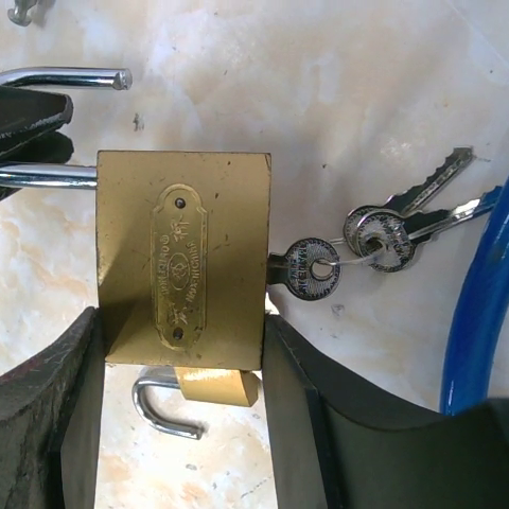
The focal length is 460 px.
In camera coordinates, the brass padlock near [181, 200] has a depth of 13 centimetres.
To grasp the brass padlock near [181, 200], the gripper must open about 5 centimetres.
